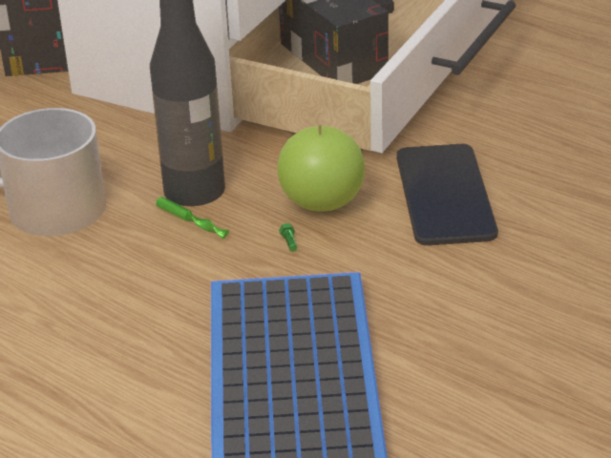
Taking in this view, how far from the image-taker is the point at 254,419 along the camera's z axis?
1.062 m

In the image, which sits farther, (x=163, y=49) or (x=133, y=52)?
(x=133, y=52)

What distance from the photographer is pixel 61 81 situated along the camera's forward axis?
1.531m

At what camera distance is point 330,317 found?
1160 mm

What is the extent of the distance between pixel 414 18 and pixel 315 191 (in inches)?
15.97

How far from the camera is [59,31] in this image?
4.981ft

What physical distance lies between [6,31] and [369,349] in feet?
2.037

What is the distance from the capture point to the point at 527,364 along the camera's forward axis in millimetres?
1128

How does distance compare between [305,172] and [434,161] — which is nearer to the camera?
[305,172]

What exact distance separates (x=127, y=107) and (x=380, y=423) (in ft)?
1.841

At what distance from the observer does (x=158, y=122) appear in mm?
1287

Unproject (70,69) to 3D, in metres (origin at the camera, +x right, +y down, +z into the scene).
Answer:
(-0.251, -0.171, 1.491)

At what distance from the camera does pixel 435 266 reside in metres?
1.237

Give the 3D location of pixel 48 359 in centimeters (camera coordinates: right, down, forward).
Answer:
(-21.2, 10.8, 115.3)

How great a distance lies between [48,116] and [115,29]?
15.3cm

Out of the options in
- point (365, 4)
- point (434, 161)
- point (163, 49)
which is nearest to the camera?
point (163, 49)

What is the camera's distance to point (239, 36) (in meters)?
1.376
